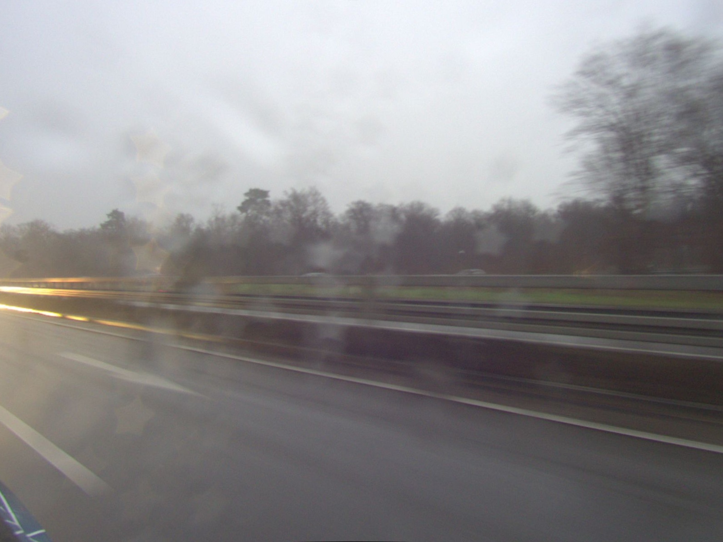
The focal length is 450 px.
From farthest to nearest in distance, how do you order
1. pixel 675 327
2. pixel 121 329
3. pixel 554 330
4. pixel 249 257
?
pixel 249 257 > pixel 121 329 > pixel 554 330 > pixel 675 327

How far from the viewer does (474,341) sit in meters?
8.08

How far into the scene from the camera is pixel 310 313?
31.2 ft

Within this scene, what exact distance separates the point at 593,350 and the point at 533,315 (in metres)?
1.38

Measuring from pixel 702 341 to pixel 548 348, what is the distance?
7.33 ft

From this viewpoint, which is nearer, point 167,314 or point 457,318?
point 457,318

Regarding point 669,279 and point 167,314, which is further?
point 167,314

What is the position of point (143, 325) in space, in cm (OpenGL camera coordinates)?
(-615, -151, -1265)

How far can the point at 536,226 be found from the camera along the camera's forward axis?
664 centimetres

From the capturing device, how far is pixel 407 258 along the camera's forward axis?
231ft

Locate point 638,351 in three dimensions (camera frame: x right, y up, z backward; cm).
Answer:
(377, -106, -618)

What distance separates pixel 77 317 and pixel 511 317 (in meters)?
15.4

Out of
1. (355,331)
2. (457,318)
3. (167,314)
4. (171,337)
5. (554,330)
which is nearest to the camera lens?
(554,330)

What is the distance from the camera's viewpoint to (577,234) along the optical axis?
21.0 ft

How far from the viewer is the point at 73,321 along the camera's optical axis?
1578cm

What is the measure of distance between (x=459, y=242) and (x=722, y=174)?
25595 mm

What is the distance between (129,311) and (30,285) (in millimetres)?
13395

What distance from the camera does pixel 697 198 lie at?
2631cm

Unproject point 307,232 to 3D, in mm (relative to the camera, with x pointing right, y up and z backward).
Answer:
(-8865, 6100, -72949)

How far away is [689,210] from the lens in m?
27.5

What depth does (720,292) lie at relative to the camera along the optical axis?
5.35m

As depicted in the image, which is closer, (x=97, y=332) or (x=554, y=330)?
(x=554, y=330)

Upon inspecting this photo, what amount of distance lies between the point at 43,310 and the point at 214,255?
5801 cm
